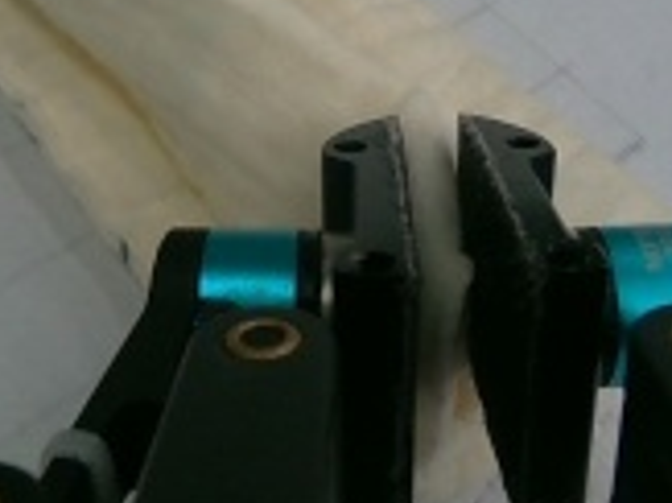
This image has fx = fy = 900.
> Camera-to-point at [513, 76] range (millimeters)? Number only.
162
> Which would the camera see as farther away: the point at [665, 360] or the point at [142, 257]?
point at [142, 257]
> Depth ordering question: the point at [138, 389] in front of the point at [480, 80] relative to the camera? (Y/N)
Y
